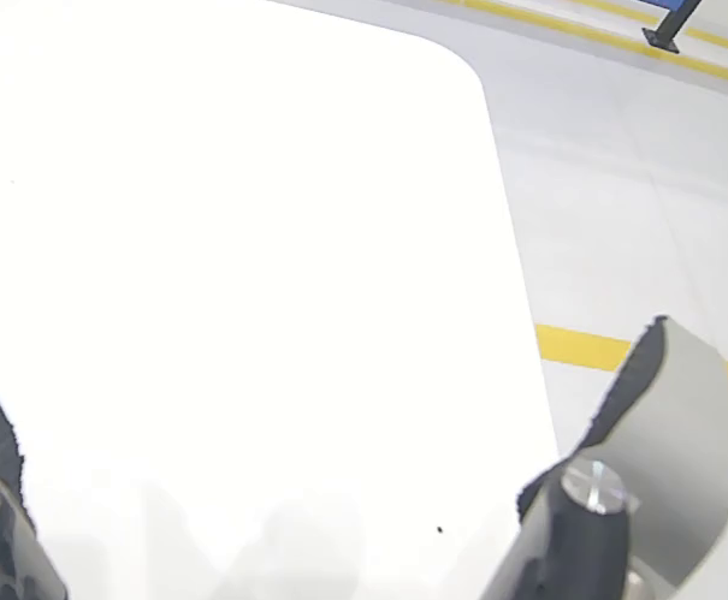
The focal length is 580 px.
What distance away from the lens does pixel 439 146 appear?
382mm

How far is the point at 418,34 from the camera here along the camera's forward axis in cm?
209.0

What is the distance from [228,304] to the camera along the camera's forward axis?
0.262 m

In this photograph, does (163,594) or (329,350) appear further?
(329,350)

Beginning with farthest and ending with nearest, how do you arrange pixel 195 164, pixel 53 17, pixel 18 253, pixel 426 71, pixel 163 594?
1. pixel 426 71
2. pixel 53 17
3. pixel 195 164
4. pixel 18 253
5. pixel 163 594

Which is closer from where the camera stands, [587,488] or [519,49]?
[587,488]

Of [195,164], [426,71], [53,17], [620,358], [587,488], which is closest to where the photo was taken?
[587,488]

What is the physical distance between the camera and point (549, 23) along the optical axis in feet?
7.873

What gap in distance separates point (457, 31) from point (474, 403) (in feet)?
7.108

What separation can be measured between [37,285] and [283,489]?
139 mm

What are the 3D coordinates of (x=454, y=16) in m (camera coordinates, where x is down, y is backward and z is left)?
(-1.049, -2.236, -0.331)

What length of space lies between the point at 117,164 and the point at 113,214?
1.40 inches

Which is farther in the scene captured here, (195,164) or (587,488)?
(195,164)

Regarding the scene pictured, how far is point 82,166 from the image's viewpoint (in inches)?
11.17

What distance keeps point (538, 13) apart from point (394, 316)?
2.485 meters

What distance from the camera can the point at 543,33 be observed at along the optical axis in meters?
2.332

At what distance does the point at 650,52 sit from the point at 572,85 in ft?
1.994

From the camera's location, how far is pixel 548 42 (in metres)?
2.294

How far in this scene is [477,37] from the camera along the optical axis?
2.182 meters

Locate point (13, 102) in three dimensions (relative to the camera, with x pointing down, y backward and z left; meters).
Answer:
(-0.109, -0.295, 0.191)

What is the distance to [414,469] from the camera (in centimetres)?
24.1

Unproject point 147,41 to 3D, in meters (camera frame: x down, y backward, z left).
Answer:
(-0.166, -0.360, 0.138)

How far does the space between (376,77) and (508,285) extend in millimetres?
181
